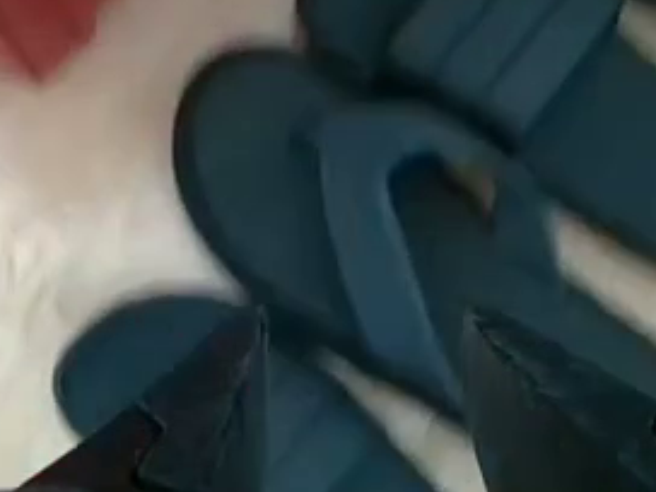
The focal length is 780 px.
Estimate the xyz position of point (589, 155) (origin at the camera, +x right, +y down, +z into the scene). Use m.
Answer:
(0.120, -0.042, 0.361)

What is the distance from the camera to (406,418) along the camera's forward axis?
14.45 inches

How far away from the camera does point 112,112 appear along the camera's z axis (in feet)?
1.21

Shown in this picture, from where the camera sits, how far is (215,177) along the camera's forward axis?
13.84 inches

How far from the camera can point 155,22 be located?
0.38 metres

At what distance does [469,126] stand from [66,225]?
0.19m

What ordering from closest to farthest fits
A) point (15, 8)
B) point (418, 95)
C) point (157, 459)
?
1. point (157, 459)
2. point (15, 8)
3. point (418, 95)

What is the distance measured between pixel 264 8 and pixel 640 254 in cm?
21.5

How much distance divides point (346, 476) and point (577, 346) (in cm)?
12.3

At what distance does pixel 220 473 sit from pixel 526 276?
304 millimetres

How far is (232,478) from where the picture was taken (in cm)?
7.5

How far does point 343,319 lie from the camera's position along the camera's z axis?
0.35 metres

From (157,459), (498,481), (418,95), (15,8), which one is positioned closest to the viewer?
(157,459)

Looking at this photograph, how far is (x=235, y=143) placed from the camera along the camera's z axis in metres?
0.35

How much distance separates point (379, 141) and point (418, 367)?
9.7 cm

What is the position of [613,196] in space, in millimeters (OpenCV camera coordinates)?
(130, -23, 360)

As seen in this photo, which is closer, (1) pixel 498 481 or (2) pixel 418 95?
(1) pixel 498 481

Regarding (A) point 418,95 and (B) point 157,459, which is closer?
(B) point 157,459

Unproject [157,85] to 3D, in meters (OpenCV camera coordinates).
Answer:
(-0.083, -0.078, 0.373)

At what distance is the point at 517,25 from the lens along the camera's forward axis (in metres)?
0.34

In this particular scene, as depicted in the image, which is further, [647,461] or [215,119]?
[215,119]

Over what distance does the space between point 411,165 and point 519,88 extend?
5.6 centimetres

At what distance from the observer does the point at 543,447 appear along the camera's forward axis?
81mm
